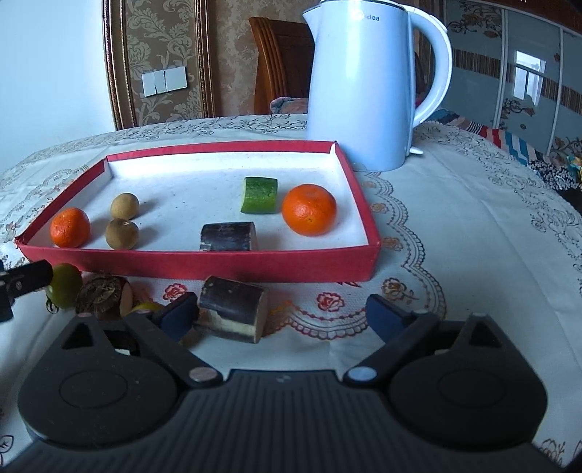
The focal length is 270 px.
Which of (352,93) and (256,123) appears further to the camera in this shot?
(256,123)

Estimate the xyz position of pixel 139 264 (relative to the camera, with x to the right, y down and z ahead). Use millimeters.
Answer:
(-98, 24, 167)

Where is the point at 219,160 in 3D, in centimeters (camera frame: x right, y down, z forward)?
(-7.6, -8.5, 31.6)

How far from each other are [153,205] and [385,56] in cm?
31.5

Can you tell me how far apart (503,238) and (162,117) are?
3.481 ft

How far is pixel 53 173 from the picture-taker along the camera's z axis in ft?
1.275

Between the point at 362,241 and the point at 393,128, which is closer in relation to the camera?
the point at 362,241

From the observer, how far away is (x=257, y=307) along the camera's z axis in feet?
0.425

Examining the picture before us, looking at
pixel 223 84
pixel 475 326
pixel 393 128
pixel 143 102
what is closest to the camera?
pixel 475 326

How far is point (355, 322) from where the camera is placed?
15.2 centimetres

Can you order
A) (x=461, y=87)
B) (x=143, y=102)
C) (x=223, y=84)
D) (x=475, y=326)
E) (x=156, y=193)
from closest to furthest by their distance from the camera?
(x=475, y=326) → (x=156, y=193) → (x=143, y=102) → (x=223, y=84) → (x=461, y=87)

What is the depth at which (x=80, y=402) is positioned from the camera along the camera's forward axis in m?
0.036

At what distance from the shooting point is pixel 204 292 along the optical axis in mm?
134

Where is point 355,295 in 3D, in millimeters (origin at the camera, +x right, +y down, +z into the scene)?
(48, 43, 169)

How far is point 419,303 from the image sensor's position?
15.9 cm

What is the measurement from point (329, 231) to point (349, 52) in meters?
0.221

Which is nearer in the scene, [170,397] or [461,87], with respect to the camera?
[170,397]

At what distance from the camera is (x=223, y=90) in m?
1.054

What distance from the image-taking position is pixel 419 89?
1967mm

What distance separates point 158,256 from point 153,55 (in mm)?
955

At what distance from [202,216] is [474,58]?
3.632 meters

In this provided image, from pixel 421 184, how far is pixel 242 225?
0.236 metres

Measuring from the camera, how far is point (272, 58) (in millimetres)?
1006
